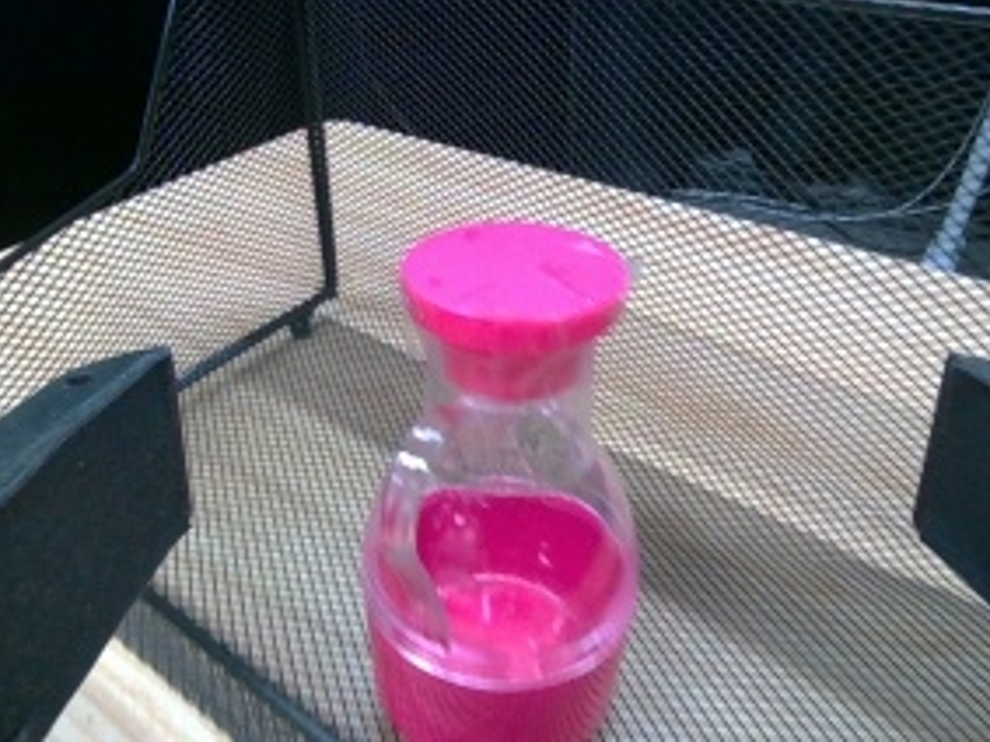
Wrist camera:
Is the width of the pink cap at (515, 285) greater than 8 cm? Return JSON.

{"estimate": false}

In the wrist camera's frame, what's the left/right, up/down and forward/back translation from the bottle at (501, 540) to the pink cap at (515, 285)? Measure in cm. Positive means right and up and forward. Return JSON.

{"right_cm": 0.2, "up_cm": 4.9, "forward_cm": -1.3}

